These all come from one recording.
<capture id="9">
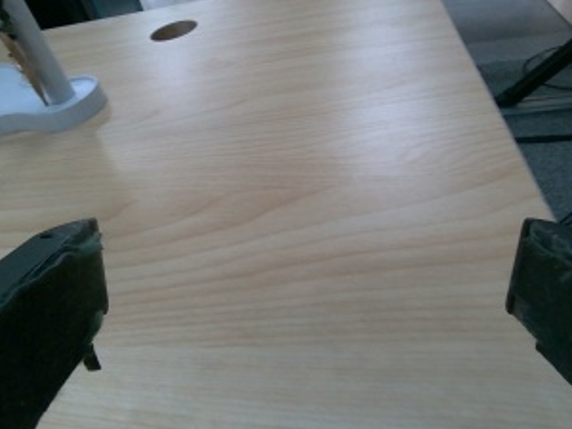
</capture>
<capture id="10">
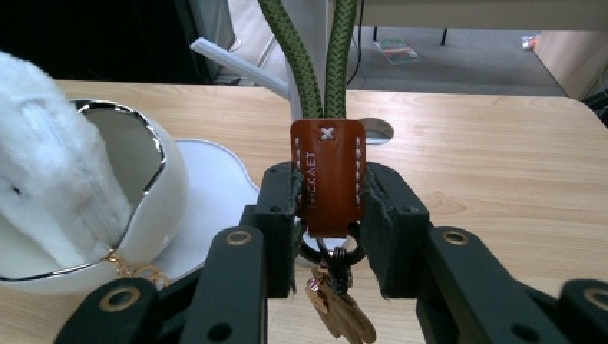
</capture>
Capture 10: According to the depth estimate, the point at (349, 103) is 39.4 centimeters from the camera.
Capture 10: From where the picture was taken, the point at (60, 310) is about 22.9 centimeters away.
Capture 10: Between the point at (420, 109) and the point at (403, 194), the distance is 32.9 centimeters.
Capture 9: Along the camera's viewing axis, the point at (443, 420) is 12.6 centimeters out.
